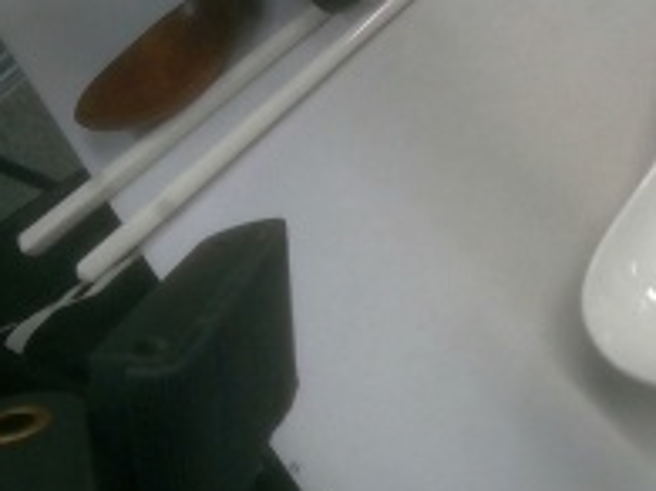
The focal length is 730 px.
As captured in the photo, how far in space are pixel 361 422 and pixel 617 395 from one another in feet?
0.219

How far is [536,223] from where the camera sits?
198 mm

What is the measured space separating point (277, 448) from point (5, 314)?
0.237m

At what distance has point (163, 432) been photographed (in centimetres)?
6.8

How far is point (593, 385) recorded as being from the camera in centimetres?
17.7

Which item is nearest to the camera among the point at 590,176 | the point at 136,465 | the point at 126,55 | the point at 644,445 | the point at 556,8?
the point at 136,465

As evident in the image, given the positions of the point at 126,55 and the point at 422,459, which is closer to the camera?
the point at 422,459

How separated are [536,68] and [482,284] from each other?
0.233 ft

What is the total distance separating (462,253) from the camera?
0.203 m

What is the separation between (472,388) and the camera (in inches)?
7.42

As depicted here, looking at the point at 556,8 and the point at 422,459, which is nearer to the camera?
the point at 422,459

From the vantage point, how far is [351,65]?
0.242m

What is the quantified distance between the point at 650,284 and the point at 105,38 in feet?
0.708

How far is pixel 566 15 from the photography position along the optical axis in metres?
0.219

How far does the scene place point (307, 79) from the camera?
0.808 ft

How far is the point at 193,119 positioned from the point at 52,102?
0.061 m

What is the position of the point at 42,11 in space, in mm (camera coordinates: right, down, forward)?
(-109, -92, 304)

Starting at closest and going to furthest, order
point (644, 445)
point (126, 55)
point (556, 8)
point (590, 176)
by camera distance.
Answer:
point (644, 445)
point (590, 176)
point (556, 8)
point (126, 55)

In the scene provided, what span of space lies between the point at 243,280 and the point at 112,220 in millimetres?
188

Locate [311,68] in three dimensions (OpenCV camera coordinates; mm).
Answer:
(-5, -59, 247)

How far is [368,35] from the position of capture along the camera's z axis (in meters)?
0.244

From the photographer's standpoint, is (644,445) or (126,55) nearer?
(644,445)

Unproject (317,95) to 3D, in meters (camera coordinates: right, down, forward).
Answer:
(-0.002, -0.049, 0.242)
